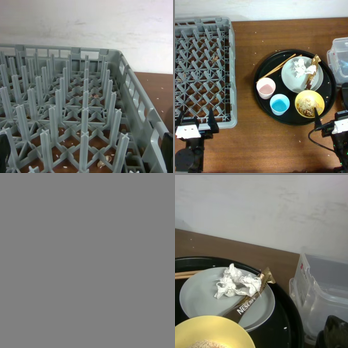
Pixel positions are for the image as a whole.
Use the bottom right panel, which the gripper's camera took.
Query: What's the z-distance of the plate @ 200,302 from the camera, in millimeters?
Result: Roughly 317 millimeters.
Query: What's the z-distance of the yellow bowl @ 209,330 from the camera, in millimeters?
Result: Roughly 236 millimeters.
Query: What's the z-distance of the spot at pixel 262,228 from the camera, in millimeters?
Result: Roughly 608 millimeters.
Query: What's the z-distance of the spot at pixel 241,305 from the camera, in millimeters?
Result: Roughly 311 millimeters.
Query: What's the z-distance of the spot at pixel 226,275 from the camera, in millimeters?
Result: Roughly 361 millimeters.
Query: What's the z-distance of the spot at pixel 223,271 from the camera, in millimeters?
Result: Roughly 400 millimeters.
